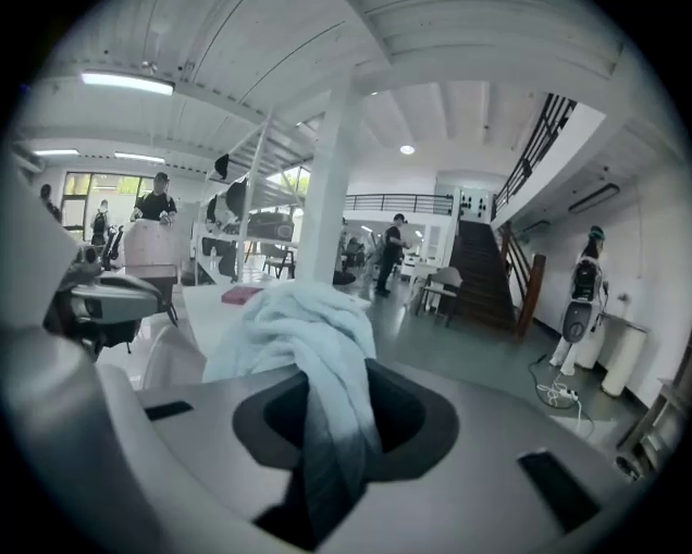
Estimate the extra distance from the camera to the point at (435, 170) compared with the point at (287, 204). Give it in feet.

13.7 ft

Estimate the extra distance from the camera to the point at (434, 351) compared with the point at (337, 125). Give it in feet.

1.6 ft

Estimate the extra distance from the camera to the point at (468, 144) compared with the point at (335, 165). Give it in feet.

11.8 ft

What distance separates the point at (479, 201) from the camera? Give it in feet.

19.6 ft

